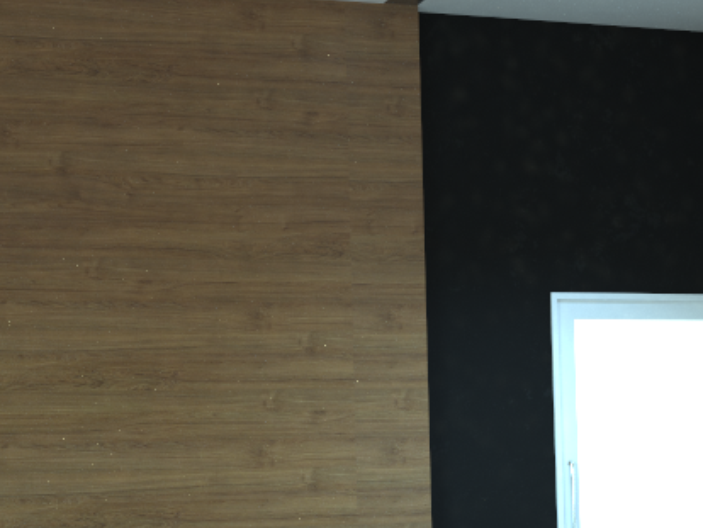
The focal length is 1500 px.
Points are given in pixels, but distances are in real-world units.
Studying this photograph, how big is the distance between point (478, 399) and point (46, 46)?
2965 millimetres

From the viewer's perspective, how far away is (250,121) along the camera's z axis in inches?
313

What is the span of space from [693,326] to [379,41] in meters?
2.47

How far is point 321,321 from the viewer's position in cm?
793

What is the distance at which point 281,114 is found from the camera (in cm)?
801

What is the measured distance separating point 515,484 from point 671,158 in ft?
6.99

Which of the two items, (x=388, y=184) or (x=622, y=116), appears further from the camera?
(x=622, y=116)

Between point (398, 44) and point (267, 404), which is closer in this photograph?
point (267, 404)

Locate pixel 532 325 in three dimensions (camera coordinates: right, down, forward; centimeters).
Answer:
(101, 34, 843)

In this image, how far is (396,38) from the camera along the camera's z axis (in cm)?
827

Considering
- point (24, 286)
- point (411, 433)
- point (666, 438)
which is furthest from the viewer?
point (666, 438)

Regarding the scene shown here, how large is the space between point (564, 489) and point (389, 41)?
8.69ft

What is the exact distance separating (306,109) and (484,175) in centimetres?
111

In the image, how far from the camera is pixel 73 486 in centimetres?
740

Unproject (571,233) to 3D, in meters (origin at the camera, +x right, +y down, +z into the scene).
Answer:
(1.24, -0.17, 8.58)

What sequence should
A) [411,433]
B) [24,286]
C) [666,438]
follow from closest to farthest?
1. [24,286]
2. [411,433]
3. [666,438]

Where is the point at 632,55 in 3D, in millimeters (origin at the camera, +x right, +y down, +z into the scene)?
(1616, -1197, 8852)

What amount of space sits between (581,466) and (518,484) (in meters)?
0.41

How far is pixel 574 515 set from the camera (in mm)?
8325

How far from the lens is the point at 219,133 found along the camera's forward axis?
7882mm

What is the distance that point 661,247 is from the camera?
28.7ft

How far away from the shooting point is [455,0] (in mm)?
8275
